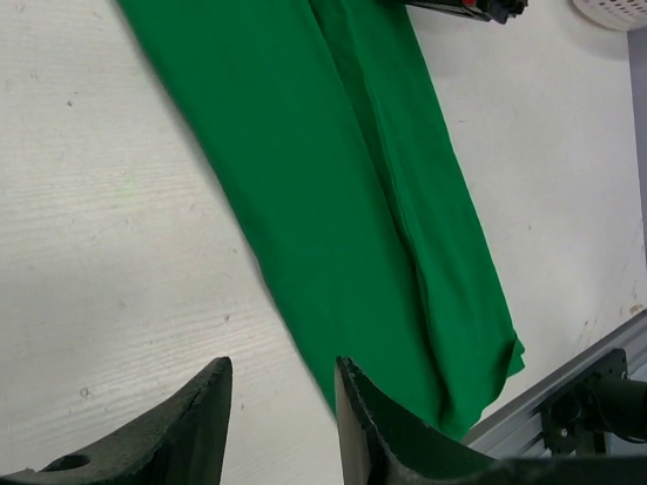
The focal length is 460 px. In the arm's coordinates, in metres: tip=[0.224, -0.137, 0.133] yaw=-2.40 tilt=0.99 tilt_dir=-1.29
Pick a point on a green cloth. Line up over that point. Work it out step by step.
Green cloth: pixel (308, 100)
Spot straight below the gripper: (163, 330)
Gap right in the picture ≈ 0.093 m
Gap up in the picture ≈ 0.147 m
Picture right, in the arm's axes = (cos(yaw), sin(yaw)) = (cos(-2.40), sin(-2.40)) = (-0.737, -0.675)
Picture up, in the arm's axes = (-sin(yaw), cos(yaw)) = (0.675, -0.737)
Move = gap right × picture right + gap up × picture up = 0.093 × (-0.737, -0.675) + 0.147 × (0.675, -0.737) = (0.031, -0.171) m
Goal = tip + move = (0.224, -0.137) + (0.031, -0.171) = (0.255, -0.308) m
Length of the move = √(0.031² + (-0.171)²) = 0.174 m
Already lined up (within 0.02 m)? 0.174 ≥ 0.02, so no
